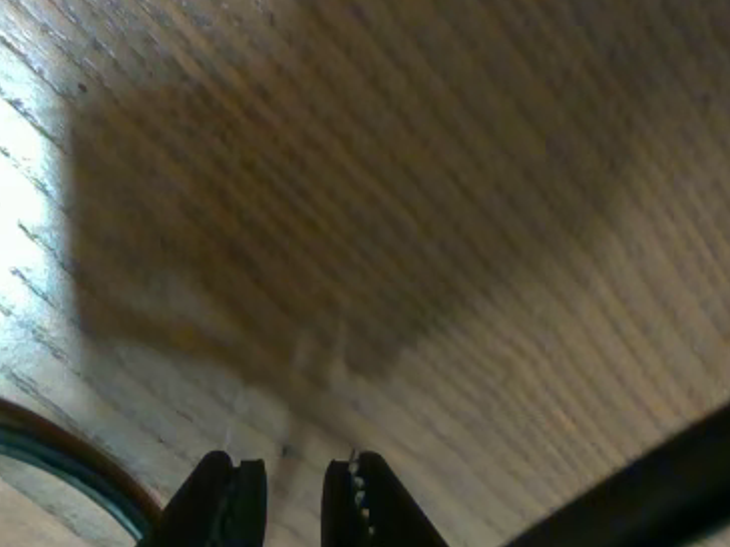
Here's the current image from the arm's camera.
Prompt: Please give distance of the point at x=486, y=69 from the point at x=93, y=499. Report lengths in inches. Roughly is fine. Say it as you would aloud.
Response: four inches

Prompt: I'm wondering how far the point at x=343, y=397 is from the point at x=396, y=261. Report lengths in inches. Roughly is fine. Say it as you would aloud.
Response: one inch

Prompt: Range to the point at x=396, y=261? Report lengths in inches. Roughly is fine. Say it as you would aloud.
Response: four inches

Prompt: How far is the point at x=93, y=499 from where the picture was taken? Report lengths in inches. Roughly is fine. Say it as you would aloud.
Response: four inches

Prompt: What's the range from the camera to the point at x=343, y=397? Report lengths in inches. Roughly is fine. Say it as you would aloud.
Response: five inches

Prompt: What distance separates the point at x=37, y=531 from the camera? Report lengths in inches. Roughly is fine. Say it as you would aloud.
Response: four inches

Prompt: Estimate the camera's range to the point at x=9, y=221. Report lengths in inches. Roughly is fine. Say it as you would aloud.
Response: three inches

